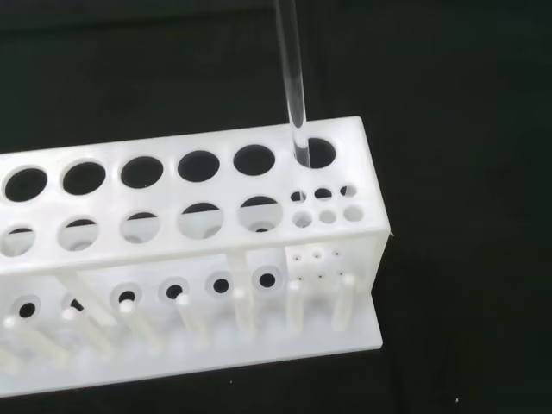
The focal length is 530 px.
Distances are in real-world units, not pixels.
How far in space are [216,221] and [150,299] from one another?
65 mm

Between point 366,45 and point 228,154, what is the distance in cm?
22.0

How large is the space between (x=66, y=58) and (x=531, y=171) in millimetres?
367

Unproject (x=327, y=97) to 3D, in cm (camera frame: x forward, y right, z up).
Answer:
(40.7, 3.8, 8.6)

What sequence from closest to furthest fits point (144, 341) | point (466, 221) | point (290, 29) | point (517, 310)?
point (290, 29), point (144, 341), point (517, 310), point (466, 221)

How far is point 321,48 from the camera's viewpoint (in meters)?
0.435

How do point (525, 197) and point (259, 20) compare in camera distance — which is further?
point (259, 20)

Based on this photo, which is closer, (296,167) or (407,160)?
(296,167)

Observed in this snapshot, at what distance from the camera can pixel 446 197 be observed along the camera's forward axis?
357 mm

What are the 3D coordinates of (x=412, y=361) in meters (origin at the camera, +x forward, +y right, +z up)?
(0.300, 0.076, -0.088)

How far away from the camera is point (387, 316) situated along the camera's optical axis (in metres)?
0.315

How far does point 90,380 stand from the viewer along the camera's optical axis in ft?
0.969

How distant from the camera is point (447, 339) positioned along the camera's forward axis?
307 mm

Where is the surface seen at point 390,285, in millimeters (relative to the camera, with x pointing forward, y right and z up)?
(325, 69, -48)

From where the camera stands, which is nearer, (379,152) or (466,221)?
(466,221)

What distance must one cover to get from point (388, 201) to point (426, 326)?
0.088 meters

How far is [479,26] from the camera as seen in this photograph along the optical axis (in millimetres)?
445

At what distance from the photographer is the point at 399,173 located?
36.8 centimetres

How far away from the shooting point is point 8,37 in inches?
17.68

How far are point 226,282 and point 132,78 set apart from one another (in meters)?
0.196

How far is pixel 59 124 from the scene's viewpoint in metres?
0.398

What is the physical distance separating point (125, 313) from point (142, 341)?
64 mm

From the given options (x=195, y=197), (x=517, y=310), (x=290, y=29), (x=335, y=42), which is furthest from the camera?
(x=335, y=42)
